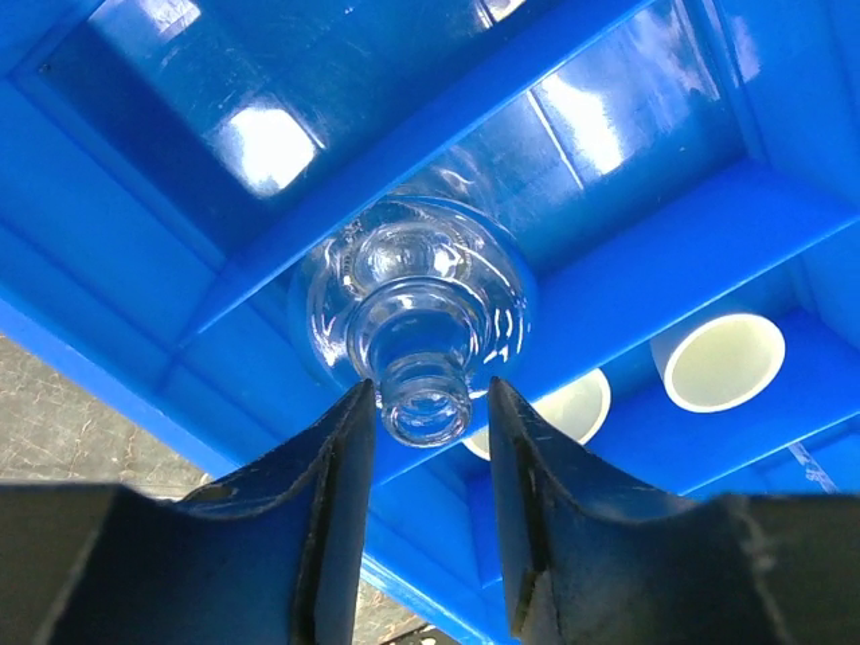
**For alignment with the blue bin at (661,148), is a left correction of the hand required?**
No

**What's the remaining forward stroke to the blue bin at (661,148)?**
3.5in more.

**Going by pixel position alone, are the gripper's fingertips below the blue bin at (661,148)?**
Yes.

